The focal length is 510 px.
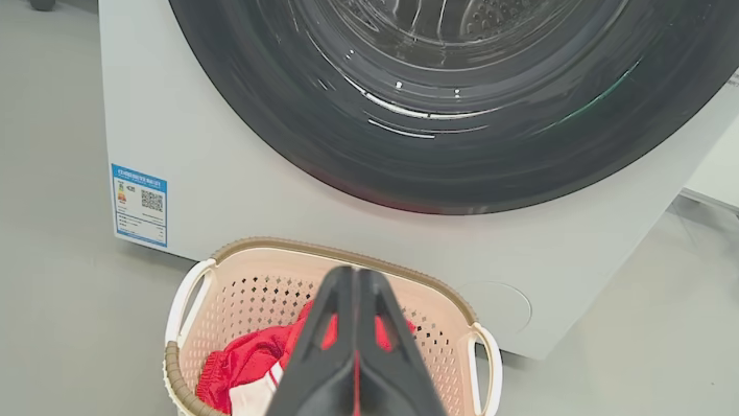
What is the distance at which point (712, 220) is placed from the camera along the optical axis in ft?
4.021

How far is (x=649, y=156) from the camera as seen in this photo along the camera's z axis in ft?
1.594

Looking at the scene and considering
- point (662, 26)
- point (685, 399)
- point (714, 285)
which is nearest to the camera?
point (662, 26)

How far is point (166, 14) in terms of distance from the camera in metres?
0.490

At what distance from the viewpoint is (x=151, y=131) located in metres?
0.552

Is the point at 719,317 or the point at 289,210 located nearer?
the point at 289,210

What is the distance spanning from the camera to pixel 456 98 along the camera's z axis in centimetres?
48.6

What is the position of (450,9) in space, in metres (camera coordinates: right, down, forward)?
(0.075, -0.181, 0.478)

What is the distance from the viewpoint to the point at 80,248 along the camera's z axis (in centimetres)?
58.3

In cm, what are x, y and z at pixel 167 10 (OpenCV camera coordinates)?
(-19.0, -18.6, 48.7)

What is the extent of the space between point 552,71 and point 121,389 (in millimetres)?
491

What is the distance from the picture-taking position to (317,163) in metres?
0.518

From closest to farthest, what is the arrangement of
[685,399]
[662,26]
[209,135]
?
[662,26]
[209,135]
[685,399]

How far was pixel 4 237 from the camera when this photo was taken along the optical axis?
558mm

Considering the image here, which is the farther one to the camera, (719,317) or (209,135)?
(719,317)

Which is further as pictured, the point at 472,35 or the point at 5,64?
the point at 5,64

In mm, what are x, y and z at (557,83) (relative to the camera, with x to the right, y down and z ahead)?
(164, -108, 451)

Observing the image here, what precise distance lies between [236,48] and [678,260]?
0.998m

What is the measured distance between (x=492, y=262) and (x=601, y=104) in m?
0.217

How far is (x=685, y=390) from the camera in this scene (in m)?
0.758

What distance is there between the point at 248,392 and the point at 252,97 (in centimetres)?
27.0

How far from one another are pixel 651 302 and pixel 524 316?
43.4 centimetres

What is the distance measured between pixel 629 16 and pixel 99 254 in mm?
587
